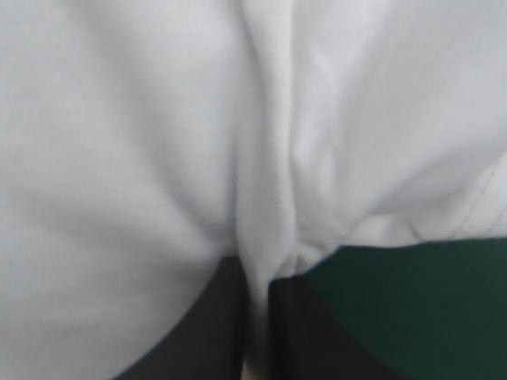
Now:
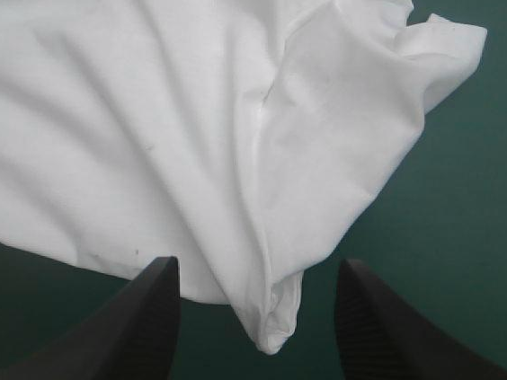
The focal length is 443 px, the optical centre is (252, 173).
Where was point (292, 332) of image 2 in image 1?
out of view
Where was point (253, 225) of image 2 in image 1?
out of view
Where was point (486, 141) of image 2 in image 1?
out of view
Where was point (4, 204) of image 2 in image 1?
out of view
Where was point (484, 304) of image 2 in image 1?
out of view
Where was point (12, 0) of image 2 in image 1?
out of view
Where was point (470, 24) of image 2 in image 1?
out of view
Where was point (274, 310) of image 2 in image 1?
out of view
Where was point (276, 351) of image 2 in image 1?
out of view
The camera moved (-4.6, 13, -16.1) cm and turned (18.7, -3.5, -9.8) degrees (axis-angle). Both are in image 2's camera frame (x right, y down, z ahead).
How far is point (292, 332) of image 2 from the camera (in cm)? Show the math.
Same point in image 1: out of view, so can't triangulate
Depth by eye: about 26.3 cm
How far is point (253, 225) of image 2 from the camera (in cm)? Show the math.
Same point in image 1: out of view, so can't triangulate
Depth by eye: about 26.3 cm
